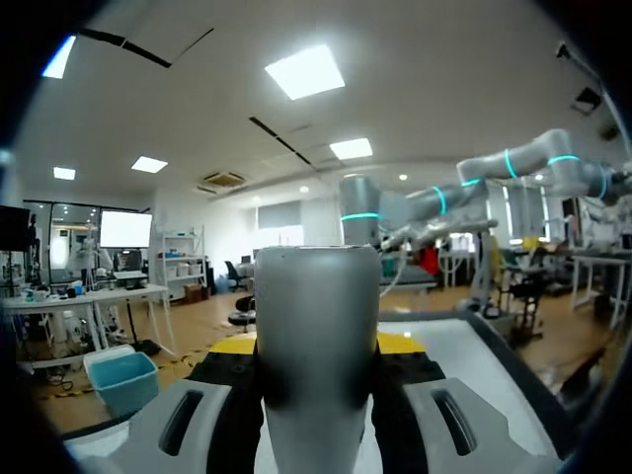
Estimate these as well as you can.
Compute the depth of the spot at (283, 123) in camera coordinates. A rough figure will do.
8ft

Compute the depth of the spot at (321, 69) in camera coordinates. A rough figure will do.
5ft

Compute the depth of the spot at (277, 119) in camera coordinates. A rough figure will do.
7ft

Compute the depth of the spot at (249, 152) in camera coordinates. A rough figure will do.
10ft

